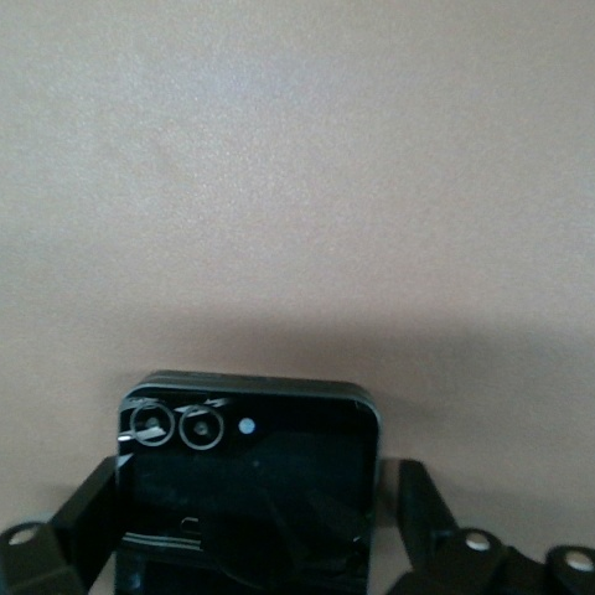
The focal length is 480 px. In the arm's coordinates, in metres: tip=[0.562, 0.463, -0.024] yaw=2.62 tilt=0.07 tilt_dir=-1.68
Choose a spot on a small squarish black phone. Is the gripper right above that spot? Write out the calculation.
Small squarish black phone: at (253, 485)
Where the gripper would land: (267, 474)
Offset right in the image ≈ 0.000 m
Offset up in the image ≈ 0.013 m (measured in the arm's xy plane; from this camera angle, the point appears below the landing spot)
Image right, in the arm's axes = (cos(yaw), sin(yaw)) = (cos(2.62), sin(2.62)) = (-0.867, 0.498)
Image up, in the arm's axes = (-sin(yaw), cos(yaw)) = (-0.498, -0.867)
Move = offset right × image right + offset up × image up = 0.000 × (-0.867, 0.498) + 0.013 × (-0.498, -0.867) = (-0.006, -0.011) m
Target = tip + move = (0.562, 0.463) + (-0.006, -0.011) = (0.556, 0.452) m
Length of the move = √((-0.006)² + (-0.011)²) = 0.013 m
Lined up (within 0.02 m)? 0.013 < 0.02, so yes
